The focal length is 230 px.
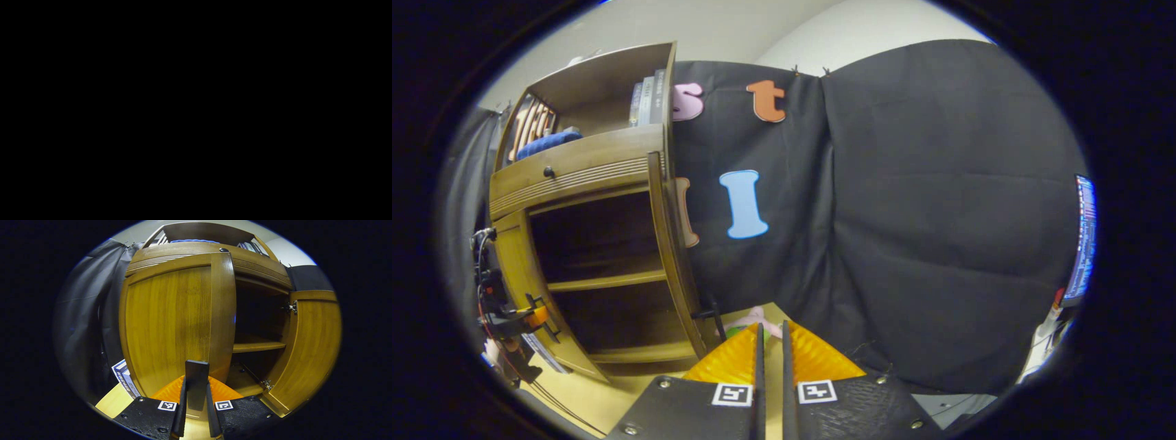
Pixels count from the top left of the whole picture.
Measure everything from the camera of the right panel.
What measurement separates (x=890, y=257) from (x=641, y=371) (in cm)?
98.9

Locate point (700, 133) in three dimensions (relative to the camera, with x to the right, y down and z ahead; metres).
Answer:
(-0.341, -0.421, 0.805)

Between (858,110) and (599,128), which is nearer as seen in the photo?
(599,128)

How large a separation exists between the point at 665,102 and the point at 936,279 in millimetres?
1011

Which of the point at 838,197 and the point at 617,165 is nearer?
the point at 617,165

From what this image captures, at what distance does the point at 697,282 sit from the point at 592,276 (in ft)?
1.487

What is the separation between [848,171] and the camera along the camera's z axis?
38.06 inches

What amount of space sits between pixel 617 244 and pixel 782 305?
2.603ft

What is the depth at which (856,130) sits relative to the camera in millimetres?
881

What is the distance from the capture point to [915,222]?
67.8 cm

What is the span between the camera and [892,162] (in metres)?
0.737

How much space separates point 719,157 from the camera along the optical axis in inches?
33.22

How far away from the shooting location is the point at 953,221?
53.9cm

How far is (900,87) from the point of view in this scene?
621 mm

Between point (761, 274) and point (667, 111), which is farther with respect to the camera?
point (761, 274)

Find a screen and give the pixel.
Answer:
(1083, 242)

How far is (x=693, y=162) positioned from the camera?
2.611 feet

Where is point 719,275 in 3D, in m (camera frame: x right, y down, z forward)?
(-0.263, 0.261, 0.843)

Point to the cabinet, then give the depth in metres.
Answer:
[589, 166], 0.308 metres
